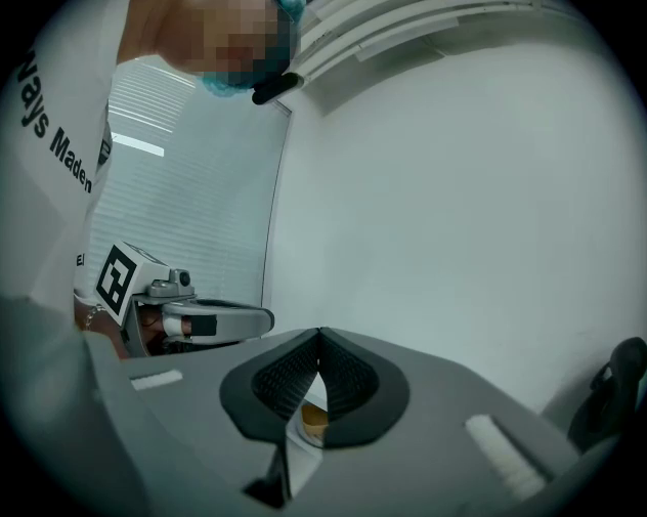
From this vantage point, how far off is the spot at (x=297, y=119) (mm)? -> 776 millimeters
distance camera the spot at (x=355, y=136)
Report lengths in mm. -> 748 millimeters
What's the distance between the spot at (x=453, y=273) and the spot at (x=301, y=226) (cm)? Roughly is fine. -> 64 centimeters
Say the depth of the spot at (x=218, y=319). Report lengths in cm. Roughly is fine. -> 11 centimeters
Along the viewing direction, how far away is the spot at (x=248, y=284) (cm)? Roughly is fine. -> 55 centimeters
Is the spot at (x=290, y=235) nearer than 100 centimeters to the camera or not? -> yes
